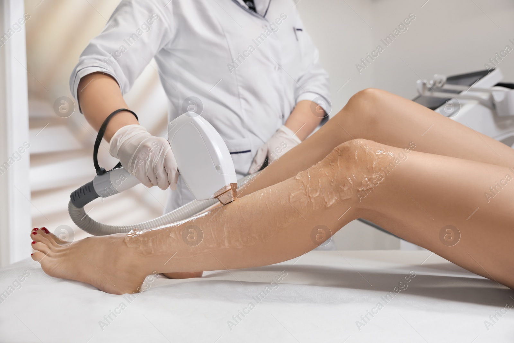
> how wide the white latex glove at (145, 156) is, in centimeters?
9.2 centimeters.
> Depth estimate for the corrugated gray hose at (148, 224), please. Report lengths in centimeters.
93.2 centimeters.
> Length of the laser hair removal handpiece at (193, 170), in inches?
10.9 inches.
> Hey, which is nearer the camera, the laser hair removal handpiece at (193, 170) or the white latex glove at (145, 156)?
The laser hair removal handpiece.
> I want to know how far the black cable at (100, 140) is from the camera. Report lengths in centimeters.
89.8 centimeters.
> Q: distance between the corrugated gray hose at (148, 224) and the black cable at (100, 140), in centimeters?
20.3 centimeters.
